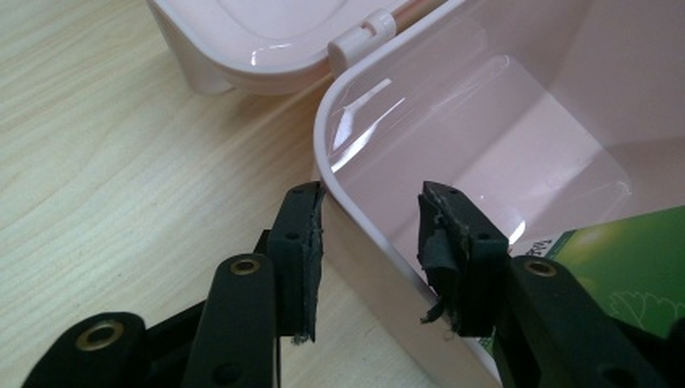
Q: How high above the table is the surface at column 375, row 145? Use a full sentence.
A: Measured up from the table, the surface at column 375, row 145 is at 0 inches.
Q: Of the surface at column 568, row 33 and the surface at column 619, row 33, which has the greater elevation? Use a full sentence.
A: The one that's higher is the surface at column 619, row 33.
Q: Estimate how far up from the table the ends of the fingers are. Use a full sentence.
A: The tool tip's height over the table is 4 inches.
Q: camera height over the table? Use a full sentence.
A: The lens's height over the table is 8 inches.
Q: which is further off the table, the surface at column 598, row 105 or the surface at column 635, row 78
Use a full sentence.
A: Of the surface at column 598, row 105 and the surface at column 635, row 78, the surface at column 635, row 78 is higher.
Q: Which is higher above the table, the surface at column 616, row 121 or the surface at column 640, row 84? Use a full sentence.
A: Of the surface at column 616, row 121 and the surface at column 640, row 84, the surface at column 640, row 84 is higher.
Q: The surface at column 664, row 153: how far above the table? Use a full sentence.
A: The surface at column 664, row 153 is 1 inch above the table.
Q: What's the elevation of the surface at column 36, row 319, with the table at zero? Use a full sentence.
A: Relative to the table, the height of the surface at column 36, row 319 is 0 inches.
